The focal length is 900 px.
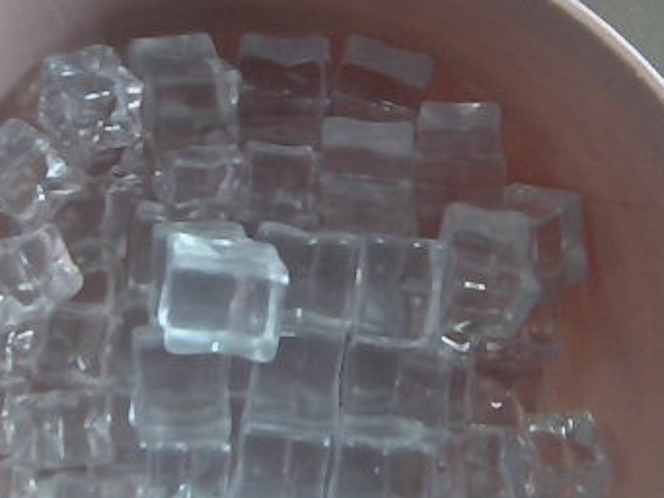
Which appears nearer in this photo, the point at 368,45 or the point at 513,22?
the point at 513,22

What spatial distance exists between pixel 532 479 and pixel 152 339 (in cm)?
11.0

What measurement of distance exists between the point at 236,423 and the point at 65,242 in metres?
0.065

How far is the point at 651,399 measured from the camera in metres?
0.254

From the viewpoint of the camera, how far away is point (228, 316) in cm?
23.4

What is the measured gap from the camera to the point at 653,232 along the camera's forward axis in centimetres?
24.5

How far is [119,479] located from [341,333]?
69 millimetres

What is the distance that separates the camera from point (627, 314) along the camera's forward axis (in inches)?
10.02

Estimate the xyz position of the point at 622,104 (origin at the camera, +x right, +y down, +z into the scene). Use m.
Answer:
(0.073, -0.037, 0.227)

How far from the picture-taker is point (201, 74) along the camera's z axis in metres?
0.234

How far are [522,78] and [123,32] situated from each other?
106 millimetres

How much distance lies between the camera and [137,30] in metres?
0.230

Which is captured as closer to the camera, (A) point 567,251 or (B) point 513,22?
(B) point 513,22

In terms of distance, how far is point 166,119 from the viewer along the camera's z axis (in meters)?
0.235

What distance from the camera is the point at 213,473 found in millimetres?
241

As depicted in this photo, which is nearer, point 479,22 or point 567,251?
point 479,22

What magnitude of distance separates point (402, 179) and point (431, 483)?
81 millimetres

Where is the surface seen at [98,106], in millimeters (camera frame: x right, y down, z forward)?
(-61, -37, 231)

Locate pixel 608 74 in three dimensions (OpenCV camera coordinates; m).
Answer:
(0.068, -0.043, 0.220)

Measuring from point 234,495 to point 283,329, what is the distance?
4.5 centimetres

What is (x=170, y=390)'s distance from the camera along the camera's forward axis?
0.237 m
